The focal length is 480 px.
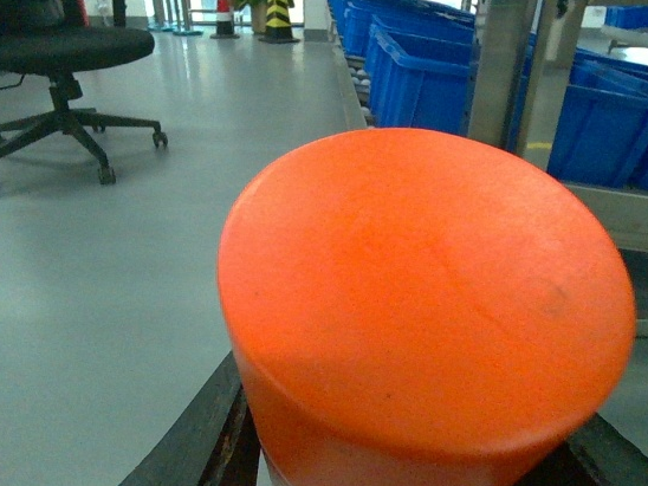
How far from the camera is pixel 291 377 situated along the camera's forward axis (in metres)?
0.061

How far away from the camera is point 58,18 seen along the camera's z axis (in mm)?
1699

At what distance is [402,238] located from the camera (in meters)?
0.066

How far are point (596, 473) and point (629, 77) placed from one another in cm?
104.3

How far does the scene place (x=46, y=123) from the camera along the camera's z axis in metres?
1.635

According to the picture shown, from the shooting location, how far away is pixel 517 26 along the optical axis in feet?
1.990

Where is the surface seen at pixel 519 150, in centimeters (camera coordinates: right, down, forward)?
(27.2, -12.9, 65.2)

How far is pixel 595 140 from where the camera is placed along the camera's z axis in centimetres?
80.4

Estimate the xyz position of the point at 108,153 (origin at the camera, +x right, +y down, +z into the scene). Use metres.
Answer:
(-0.816, -0.342, 1.811)

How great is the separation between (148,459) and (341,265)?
0.128ft

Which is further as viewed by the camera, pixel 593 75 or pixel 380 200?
pixel 593 75

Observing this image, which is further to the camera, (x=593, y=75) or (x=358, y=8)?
(x=358, y=8)

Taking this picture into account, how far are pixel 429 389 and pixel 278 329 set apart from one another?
0.021m

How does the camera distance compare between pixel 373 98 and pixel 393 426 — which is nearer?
pixel 393 426

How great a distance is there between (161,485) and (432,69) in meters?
0.763

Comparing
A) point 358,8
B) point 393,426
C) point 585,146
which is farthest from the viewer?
point 358,8

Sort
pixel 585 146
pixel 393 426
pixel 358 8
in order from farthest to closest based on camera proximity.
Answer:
pixel 358 8
pixel 585 146
pixel 393 426

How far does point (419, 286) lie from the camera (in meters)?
0.064

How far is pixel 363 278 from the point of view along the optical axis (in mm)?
64

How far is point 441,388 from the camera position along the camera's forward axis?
60mm

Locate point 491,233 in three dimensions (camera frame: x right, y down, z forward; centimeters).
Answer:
(2.4, -0.1, 6.6)

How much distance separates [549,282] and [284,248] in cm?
3.6

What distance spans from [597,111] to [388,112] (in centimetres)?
34.8
